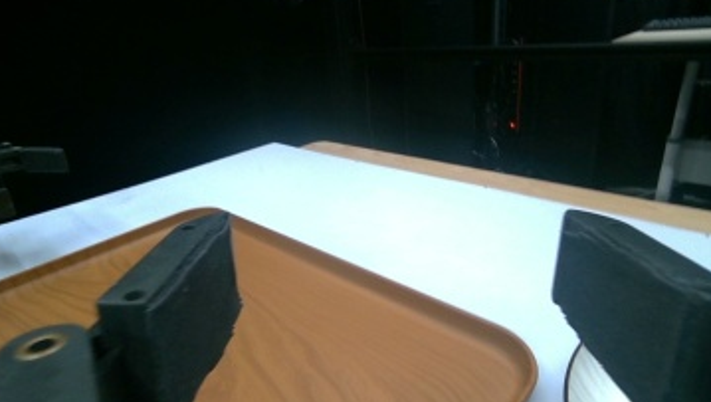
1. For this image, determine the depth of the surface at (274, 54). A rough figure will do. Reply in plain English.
Approximately 1450 mm.
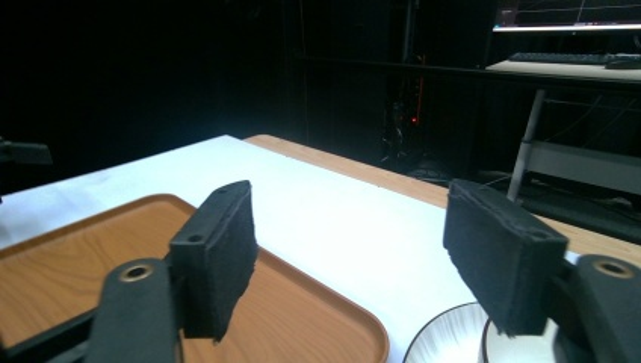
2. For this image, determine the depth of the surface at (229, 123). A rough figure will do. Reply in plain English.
Approximately 1472 mm.
